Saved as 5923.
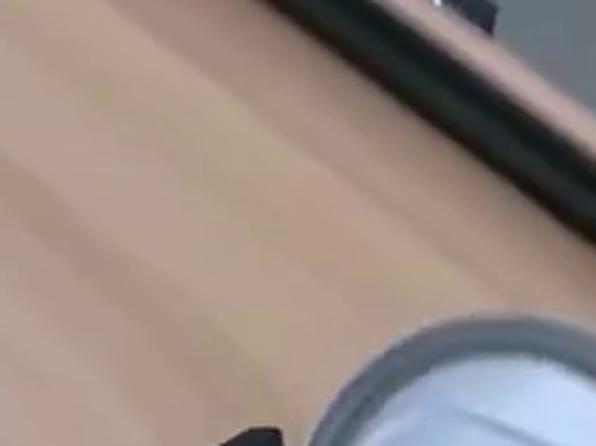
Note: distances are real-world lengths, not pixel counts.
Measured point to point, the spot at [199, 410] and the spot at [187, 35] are 147 mm apart.
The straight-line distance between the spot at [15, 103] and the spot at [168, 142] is 44 mm.
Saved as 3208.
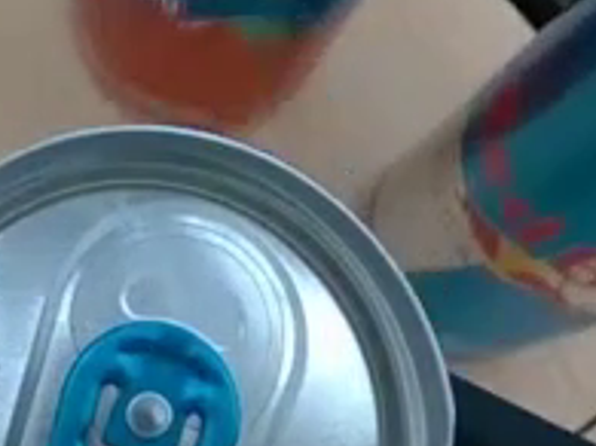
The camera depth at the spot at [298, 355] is 93 mm.
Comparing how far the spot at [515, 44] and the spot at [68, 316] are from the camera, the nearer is the spot at [68, 316].
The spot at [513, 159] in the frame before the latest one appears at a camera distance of 298 mm.
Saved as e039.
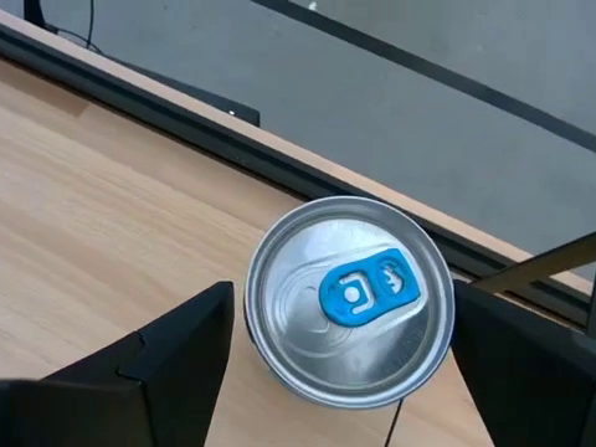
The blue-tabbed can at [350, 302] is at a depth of 98 mm.
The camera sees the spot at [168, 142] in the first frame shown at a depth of 272 mm.
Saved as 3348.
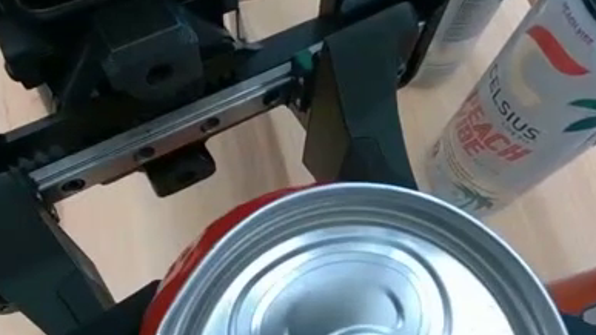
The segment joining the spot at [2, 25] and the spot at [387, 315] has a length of 105 mm.
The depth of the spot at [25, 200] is 104 mm.
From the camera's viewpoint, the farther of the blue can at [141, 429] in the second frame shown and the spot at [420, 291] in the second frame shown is the spot at [420, 291] in the second frame shown.
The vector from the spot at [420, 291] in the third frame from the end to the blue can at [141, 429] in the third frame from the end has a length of 147 mm.
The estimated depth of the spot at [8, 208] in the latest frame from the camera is 102 mm.
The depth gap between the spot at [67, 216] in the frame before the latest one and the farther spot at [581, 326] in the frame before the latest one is 48 mm.
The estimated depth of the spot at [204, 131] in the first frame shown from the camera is 272 mm.
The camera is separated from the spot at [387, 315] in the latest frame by 66 mm.
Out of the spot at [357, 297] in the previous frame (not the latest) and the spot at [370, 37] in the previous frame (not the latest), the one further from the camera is the spot at [370, 37] in the previous frame (not the latest).
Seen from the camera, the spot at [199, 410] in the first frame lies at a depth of 242 mm.
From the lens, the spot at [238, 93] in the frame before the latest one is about 1364 mm away.
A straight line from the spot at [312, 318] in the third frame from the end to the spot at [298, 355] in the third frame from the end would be 4 mm long.
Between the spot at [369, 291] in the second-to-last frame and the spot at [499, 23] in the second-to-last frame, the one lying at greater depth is the spot at [499, 23] in the second-to-last frame.
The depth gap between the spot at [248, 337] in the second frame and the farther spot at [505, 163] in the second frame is 94 mm.
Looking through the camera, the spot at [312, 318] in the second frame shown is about 95 mm away.
